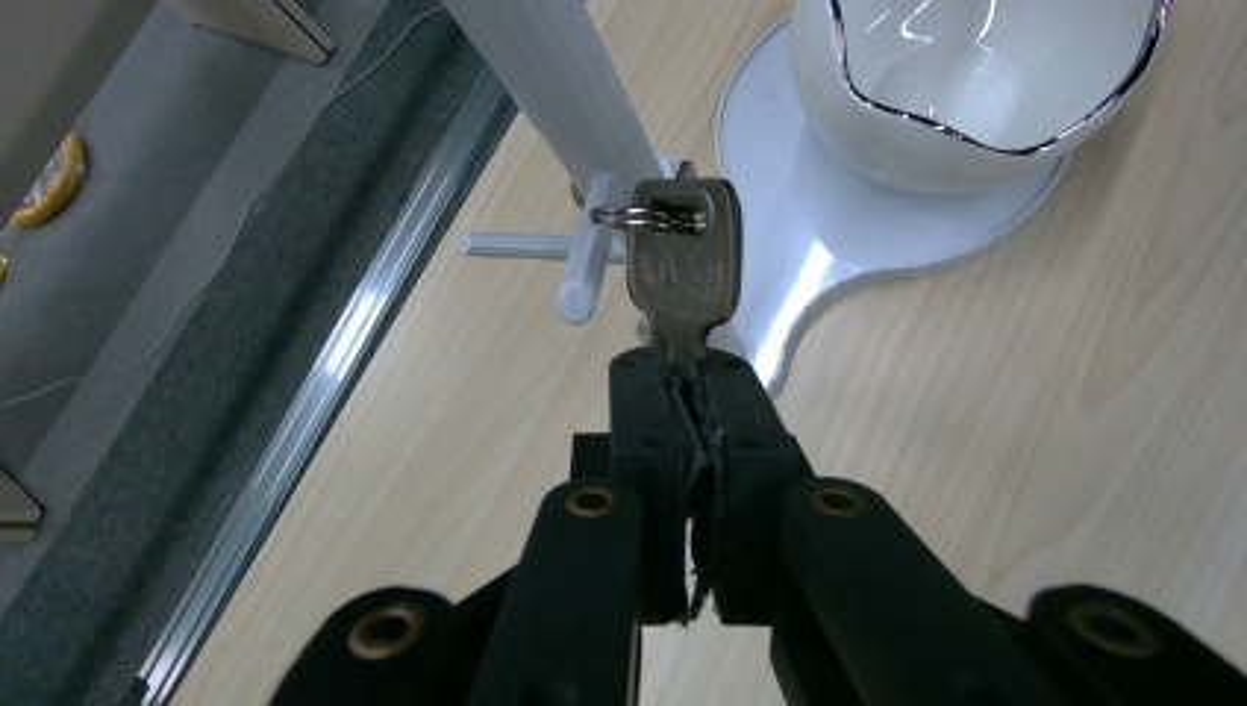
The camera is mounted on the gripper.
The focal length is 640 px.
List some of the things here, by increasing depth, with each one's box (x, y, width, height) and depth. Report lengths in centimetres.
white bowl: [791, 0, 380, 194], 31.3 cm
white spoon-shaped tray: [712, 21, 353, 370], 31.7 cm
yellow round object: [9, 129, 76, 100], 141.5 cm

